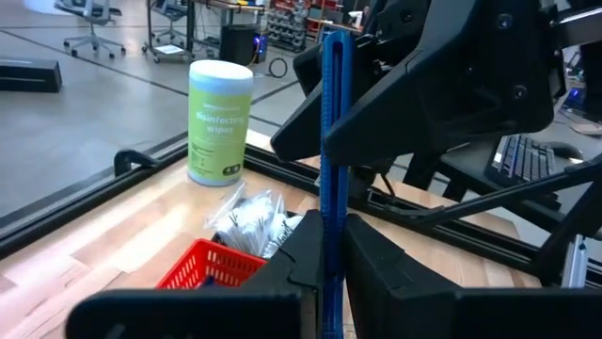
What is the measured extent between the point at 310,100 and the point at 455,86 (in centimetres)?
5.7

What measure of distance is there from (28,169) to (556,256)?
252.1 centimetres

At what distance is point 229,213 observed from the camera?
40.9 centimetres

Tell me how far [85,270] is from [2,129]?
263.0 cm

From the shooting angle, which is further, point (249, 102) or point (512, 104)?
point (249, 102)

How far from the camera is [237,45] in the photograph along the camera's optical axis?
13.540 ft

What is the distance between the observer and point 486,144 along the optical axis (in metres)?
0.887

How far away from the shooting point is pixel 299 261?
69mm

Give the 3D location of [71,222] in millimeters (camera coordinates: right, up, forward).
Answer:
(-336, -73, 437)

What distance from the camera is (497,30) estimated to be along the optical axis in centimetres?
10.2

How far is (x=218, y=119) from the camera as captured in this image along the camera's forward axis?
516 millimetres

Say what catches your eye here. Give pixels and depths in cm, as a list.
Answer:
- thin blue stick (333, 202): 10.1 cm

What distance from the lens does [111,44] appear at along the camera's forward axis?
3835 millimetres

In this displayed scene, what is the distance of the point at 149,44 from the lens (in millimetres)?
4159

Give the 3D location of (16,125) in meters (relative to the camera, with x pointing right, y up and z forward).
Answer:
(-2.137, 0.348, 2.244)

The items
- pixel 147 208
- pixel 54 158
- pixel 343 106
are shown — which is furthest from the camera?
pixel 54 158

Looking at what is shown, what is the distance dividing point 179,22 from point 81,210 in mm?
4961

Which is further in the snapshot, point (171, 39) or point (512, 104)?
point (171, 39)
